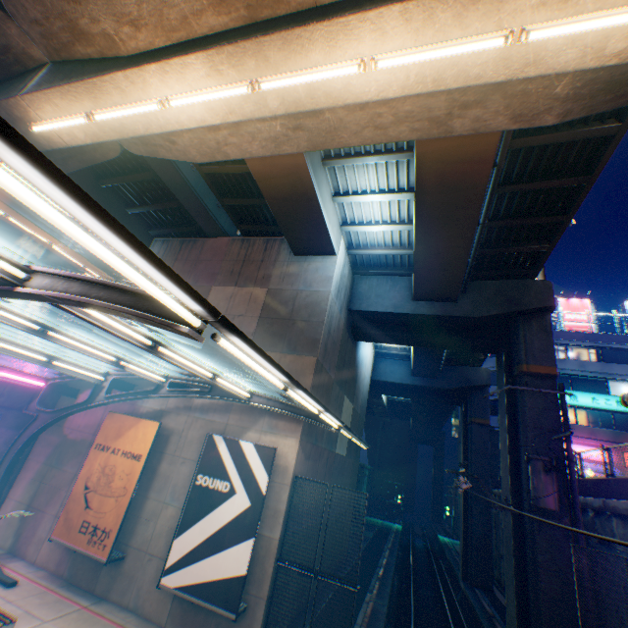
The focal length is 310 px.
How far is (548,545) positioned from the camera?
37.0 feet

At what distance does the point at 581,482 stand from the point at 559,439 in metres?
4.12

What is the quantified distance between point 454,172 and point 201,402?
39.9 ft

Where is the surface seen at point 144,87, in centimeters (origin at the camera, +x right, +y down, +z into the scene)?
(-398, -532, 738)

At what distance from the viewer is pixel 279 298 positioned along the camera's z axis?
46.1 ft

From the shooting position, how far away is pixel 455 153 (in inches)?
347

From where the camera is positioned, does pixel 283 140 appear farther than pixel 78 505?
No

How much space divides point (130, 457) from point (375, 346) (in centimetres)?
2062

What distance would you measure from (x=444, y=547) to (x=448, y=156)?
3931 centimetres

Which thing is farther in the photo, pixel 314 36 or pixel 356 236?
pixel 356 236

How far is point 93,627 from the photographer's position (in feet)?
28.9

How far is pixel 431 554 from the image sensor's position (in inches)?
1275

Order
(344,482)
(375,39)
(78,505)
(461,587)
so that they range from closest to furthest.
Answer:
(375,39) → (78,505) → (344,482) → (461,587)

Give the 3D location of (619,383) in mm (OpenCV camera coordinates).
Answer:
(27743, 6279, 28500)

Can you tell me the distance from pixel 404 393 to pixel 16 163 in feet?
98.6

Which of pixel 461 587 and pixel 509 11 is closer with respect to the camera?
pixel 509 11

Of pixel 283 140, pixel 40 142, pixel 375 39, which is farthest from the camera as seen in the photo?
pixel 40 142

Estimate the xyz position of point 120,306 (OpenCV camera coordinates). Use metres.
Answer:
(-2.19, -0.08, 3.55)

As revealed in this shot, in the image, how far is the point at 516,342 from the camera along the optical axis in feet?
48.2

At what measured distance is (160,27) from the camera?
22.2ft

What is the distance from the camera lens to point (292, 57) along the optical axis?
20.3 feet

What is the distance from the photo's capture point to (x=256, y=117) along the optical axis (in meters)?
7.47

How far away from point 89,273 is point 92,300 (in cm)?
2264
